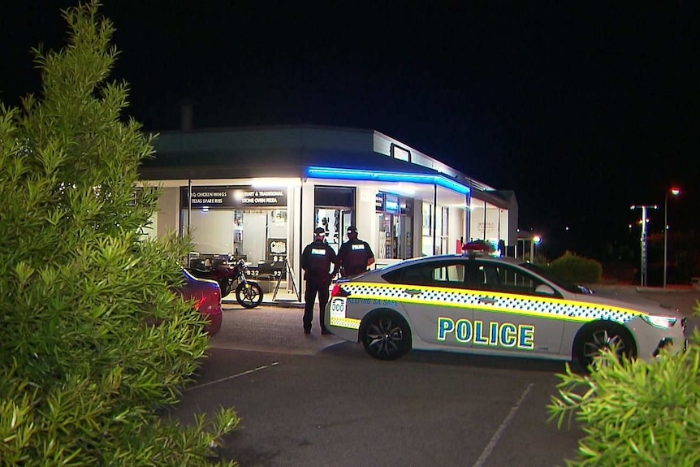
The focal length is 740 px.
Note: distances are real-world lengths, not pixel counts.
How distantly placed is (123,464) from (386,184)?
1806 cm

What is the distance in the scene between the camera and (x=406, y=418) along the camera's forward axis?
24.2 ft

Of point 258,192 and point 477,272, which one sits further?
point 258,192

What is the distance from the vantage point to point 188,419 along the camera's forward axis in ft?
23.5

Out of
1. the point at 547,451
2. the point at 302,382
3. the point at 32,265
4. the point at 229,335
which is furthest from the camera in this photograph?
the point at 229,335

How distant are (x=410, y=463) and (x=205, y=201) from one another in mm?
16584

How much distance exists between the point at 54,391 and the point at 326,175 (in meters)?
16.3

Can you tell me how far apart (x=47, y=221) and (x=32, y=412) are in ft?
2.39

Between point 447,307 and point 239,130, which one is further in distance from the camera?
point 239,130

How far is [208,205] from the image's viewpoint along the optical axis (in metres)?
21.6

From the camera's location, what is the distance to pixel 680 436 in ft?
7.80

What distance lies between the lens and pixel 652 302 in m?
10.2

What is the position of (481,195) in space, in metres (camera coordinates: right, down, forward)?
(4.96, -1.43, 27.75)

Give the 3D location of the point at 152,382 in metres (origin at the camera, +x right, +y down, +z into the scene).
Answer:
(-0.77, 0.58, 2.89)

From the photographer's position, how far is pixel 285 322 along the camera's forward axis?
15.2 m

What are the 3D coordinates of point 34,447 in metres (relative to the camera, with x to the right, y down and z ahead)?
(-1.02, 0.69, 2.39)

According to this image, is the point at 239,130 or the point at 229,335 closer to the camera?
the point at 229,335

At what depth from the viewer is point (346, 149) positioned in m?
23.0

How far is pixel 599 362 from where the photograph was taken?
2.83 metres

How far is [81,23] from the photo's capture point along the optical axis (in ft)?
9.97

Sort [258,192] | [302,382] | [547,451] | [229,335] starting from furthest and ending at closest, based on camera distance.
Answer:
[258,192] > [229,335] > [302,382] > [547,451]

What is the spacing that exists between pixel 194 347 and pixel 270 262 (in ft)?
58.5

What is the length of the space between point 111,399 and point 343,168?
16.3 m
